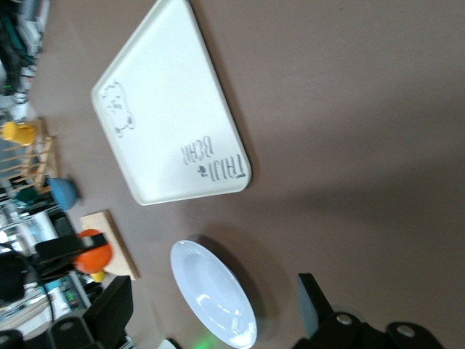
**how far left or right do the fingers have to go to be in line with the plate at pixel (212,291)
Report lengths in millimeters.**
left 28 millimeters

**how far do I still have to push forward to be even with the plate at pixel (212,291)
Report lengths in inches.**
approximately 14 inches

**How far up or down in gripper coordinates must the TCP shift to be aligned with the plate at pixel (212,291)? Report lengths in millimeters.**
down 210 millimeters

